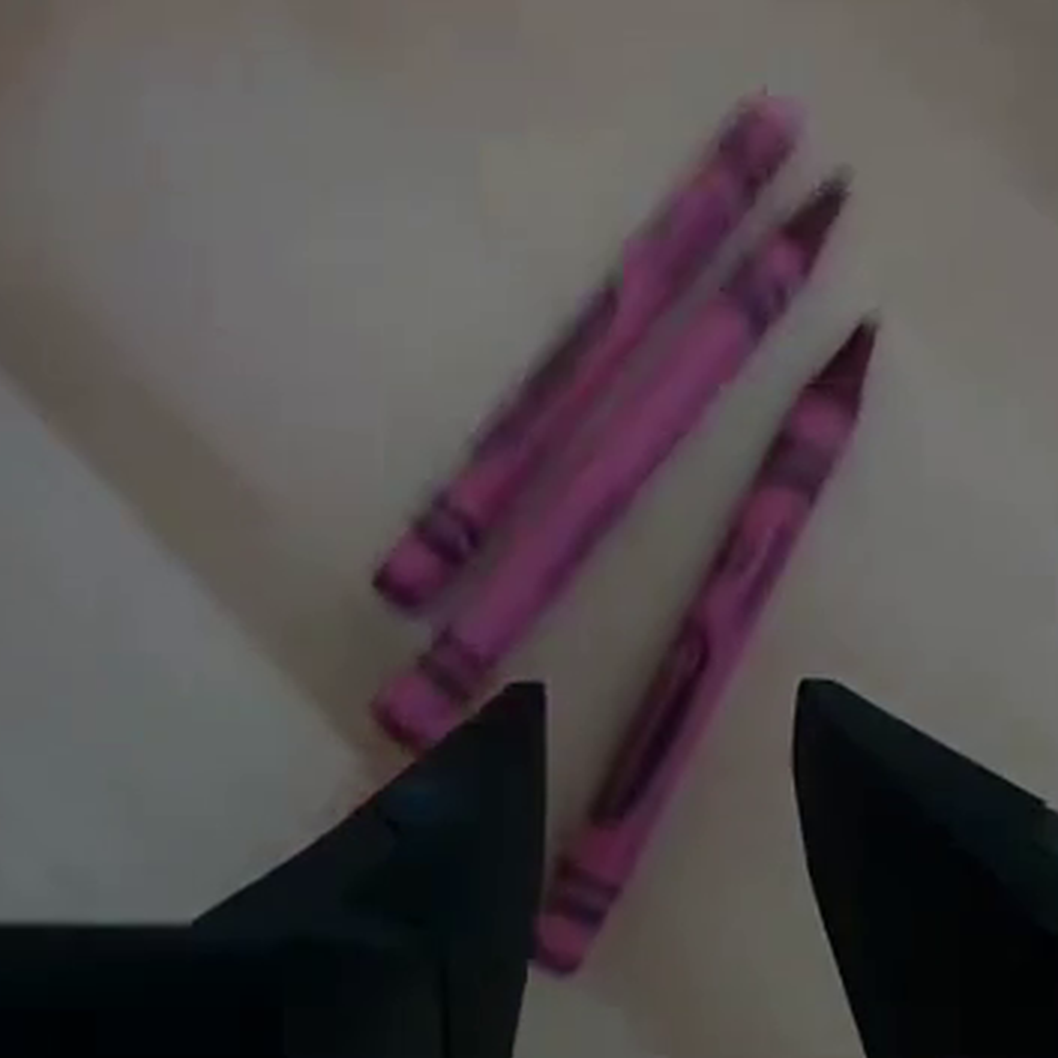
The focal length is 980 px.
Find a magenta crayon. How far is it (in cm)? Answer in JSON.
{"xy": [552, 403], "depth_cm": 12.7}
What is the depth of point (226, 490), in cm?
13.0
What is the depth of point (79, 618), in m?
0.13
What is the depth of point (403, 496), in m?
0.13
